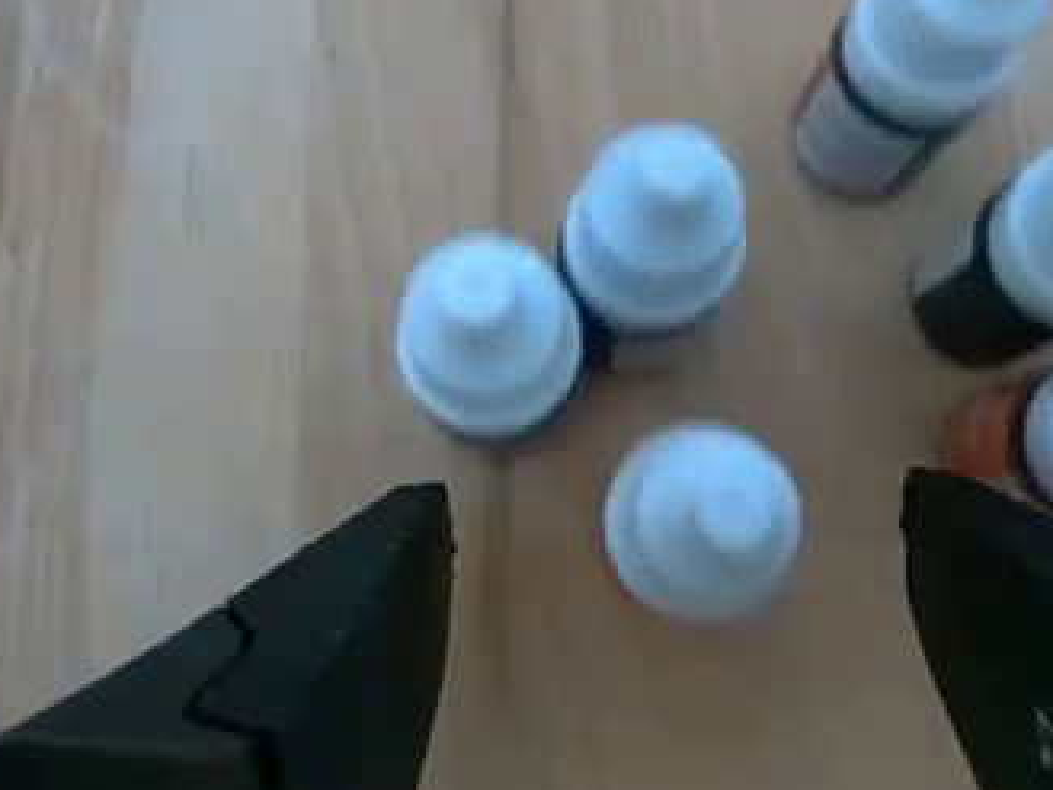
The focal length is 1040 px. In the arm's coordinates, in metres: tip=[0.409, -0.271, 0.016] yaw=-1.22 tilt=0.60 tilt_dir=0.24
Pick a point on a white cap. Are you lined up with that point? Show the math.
White cap: pixel (705, 500)
Going straight down, the gripper lands at: (670, 502)
Error right in the image: about -0.002 m
Error up in the image: about -0.002 m
Image right, in the arm's axes = (cos(yaw), sin(yaw)) = (cos(-1.22), sin(-1.22)) = (0.344, -0.939)
Image up, in the arm's axes = (-sin(yaw), cos(yaw)) = (0.939, 0.344)
Move = error right * image right + error up * image up = -0.002 * (0.344, -0.939) + (-0.002) * (0.939, 0.344) = (-0.003, 0.001) m
New position = tip + move = (0.409, -0.271) + (-0.003, 0.001) = (0.406, -0.270) m
Length of the move = sqrt((-0.003)^2 + 0.001^2) = 0.003 m
Lined up (within 0.02 m)? 0.003 < 0.02, so yes
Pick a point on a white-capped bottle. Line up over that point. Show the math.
White-capped bottle: pixel (654, 212)
Going straight down, the gripper lands at: (670, 502)
Error right in the image: about -0.006 m
Error up in the image: about 0.022 m
Image right, in the arm's axes = (cos(yaw), sin(yaw)) = (cos(-1.22), sin(-1.22)) = (0.344, -0.939)
Image up, in the arm's axes = (-sin(yaw), cos(yaw)) = (0.939, 0.344)
Move = error right * image right + error up * image up = -0.006 * (0.344, -0.939) + 0.022 * (0.939, 0.344) = (0.019, 0.013) m
New position = tip + move = (0.409, -0.271) + (0.019, 0.013) = (0.428, -0.258) m
Length of the move = sqrt(0.019^2 + 0.013^2) = 0.023 m
Lined up before moving (within 0.02 m)? 0.023 >= 0.02, so no
